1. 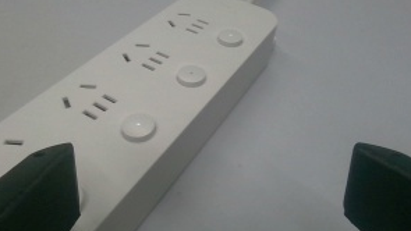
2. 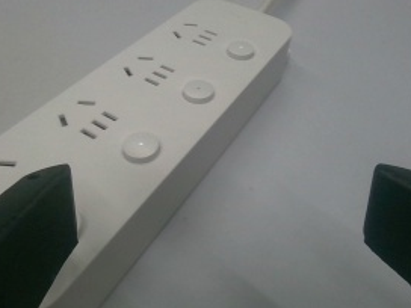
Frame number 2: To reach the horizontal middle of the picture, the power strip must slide right.
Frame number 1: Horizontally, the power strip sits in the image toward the left.
